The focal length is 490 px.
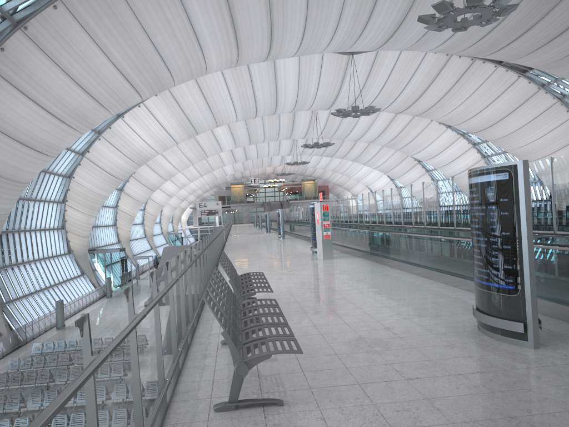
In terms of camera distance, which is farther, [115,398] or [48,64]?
[48,64]

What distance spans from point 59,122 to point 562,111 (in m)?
41.3

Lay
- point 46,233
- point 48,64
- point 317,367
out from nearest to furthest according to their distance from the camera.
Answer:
point 317,367, point 48,64, point 46,233

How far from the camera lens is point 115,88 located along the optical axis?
26.4 m

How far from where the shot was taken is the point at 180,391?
4.27 metres

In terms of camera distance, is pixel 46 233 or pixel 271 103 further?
pixel 271 103

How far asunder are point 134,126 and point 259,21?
1913cm

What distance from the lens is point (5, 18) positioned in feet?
67.1

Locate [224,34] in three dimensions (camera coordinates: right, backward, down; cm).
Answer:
(-318, -2602, -943)

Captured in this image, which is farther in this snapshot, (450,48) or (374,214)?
(450,48)

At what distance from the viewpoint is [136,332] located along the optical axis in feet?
11.3

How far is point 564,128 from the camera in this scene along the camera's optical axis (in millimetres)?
45366

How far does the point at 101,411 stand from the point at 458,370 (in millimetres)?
3143

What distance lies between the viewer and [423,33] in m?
29.7

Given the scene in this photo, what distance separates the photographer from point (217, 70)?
3149 cm

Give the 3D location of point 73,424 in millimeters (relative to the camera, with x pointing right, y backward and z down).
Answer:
(-889, -2077, 889)

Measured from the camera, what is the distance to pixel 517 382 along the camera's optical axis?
4010mm

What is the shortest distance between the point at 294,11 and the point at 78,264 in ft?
101

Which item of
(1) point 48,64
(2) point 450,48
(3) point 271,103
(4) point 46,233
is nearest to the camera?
(1) point 48,64

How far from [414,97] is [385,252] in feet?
118

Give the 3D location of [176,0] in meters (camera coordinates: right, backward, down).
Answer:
(-5.03, -22.94, -9.92)

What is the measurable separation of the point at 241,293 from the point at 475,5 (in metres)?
17.4

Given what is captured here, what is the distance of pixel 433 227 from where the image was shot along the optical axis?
1379 centimetres
